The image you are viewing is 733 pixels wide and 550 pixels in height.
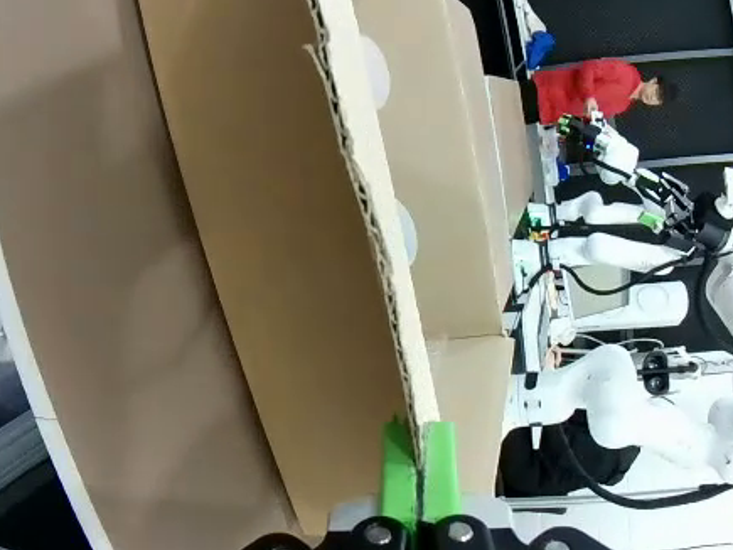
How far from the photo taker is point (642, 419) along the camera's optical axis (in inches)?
43.47

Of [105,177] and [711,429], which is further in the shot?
[711,429]

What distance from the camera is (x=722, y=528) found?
3217 millimetres

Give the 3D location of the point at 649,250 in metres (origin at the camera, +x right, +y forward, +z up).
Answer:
(1.079, 2.162, 0.100)

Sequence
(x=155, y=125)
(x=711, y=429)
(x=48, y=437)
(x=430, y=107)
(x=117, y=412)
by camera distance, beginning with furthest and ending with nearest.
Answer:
(x=711, y=429), (x=430, y=107), (x=155, y=125), (x=117, y=412), (x=48, y=437)

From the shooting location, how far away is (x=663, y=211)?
94.7cm

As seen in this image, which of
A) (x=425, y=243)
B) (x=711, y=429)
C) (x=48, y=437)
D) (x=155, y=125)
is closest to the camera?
(x=48, y=437)

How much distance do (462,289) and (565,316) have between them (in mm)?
3300

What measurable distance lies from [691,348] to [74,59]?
5693mm

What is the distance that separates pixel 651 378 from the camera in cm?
215.3

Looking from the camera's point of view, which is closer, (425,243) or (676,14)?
(425,243)

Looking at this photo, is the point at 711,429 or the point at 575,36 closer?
the point at 711,429

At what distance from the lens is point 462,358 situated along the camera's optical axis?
516 millimetres

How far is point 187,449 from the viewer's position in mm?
264

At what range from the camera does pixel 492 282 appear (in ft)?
1.74

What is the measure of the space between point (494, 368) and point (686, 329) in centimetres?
521.0

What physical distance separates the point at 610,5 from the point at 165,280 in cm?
501.0

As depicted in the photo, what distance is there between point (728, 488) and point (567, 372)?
18.56 inches

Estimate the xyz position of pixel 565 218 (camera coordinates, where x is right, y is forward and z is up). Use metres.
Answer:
(1.048, 3.106, 0.304)

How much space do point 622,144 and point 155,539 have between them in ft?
7.70

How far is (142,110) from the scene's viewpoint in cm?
26.0

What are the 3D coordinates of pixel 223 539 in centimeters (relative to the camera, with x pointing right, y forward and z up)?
(-7.1, 27.4, -12.8)

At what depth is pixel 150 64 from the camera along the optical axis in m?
0.27
